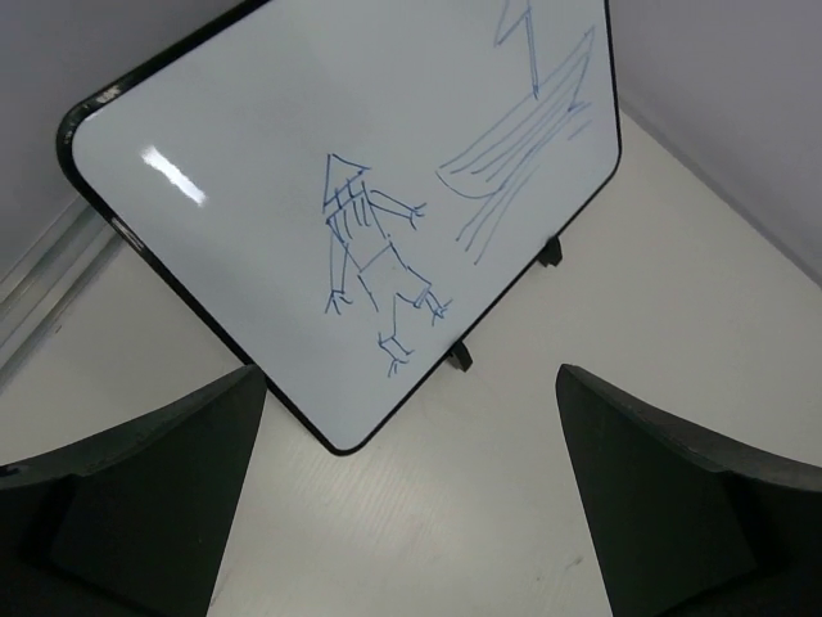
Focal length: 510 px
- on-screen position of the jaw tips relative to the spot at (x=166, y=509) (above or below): Above
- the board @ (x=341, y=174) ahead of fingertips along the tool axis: 18.6 cm
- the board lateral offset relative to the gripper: Left 4.4 cm
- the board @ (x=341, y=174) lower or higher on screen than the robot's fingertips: Higher
